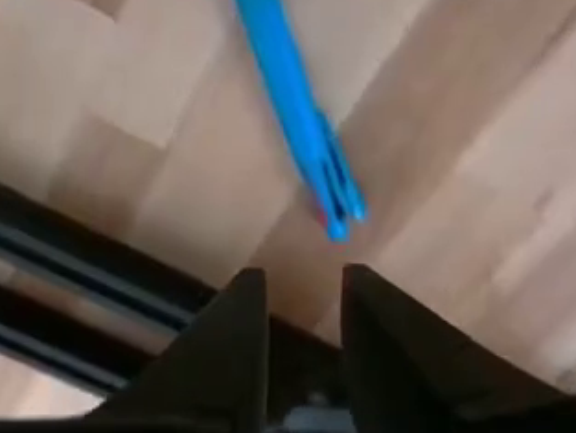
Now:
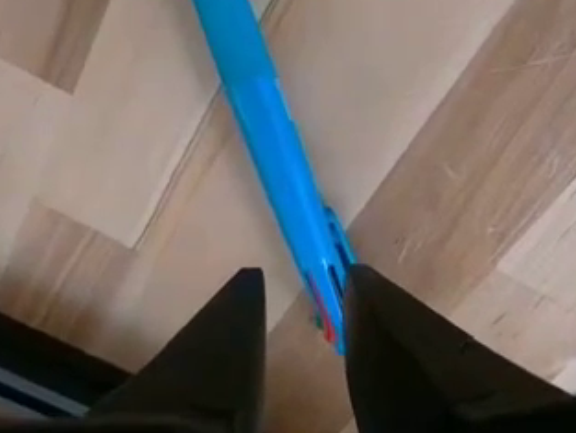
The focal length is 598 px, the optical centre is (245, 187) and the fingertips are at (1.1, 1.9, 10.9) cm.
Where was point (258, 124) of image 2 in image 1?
[267, 45]
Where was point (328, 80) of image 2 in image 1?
[322, 7]
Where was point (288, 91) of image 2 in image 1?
[290, 17]
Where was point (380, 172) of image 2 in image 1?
[363, 81]
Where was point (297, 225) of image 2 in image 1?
[296, 127]
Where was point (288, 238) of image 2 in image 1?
[288, 137]
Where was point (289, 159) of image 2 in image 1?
[292, 74]
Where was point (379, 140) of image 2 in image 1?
[362, 56]
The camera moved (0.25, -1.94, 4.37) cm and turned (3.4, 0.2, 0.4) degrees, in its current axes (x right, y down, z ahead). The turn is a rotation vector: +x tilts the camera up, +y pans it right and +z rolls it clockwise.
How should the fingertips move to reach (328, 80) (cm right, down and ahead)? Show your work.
Match in image 1: (322, 7)
Lens distortion: small
Corrected for the turn = (322, 7) rotated by (-3.4, -0.2, -0.4) degrees = (318, 45)
Shift in y = 45 - 80 = -35 px
Pixels from centre = 45 - 187 = -142 px
Depth = (focal length * move down - pixels from centre * move ahead) / shift = (598 * (-1.94) - (-142) * 4.37) / (-35) = (-1160.12 - (-620.54)) / (-35) = -539.58 / (-35) = 15.4 cm
Right of the camera = (x - centre x) * depth / focal length = (328 - 245) * 15.4 / 598 = 2.1 cm
Down from the camera = (y - centre y) * depth / focal length = (80 - 187) * 15.4 / 598 = -2.8 cm
Offset = (right, down, depth) - fingertips = (2.1, -2.8, 15.4) - (1.1, 1.9, 10.9) = (1.0, -4.7, 4.5) cm
Between the fingers? no
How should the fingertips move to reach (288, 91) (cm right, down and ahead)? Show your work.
Match in image 1: (290, 17)
Lens distortion: small
Corrected for the turn = (290, 17) rotated by (-3.4, -0.2, -0.4) degrees = (286, 55)
Shift in y = 55 - 91 = -36 px
Pixels from centre = 55 - 187 = -132 px
Depth = (focal length * move down - pixels from centre * move ahead) / shift = (598 * (-1.94) - (-132) * 4.37) / (-36) = (-1160.12 - (-576.84)) / (-36) = -583.28 / (-36) = 16.2 cm
Right of the camera = (x - centre x) * depth / focal length = (288 - 245) * 16.2 / 598 = 1.2 cm
Down from the camera = (y - centre y) * depth / focal length = (91 - 187) * 16.2 / 598 = -2.6 cm
Offset = (right, down, depth) - fingertips = (1.2, -2.6, 16.2) - (1.1, 1.9, 10.9) = (0.1, -4.5, 5.3) cm
Between the fingers? no
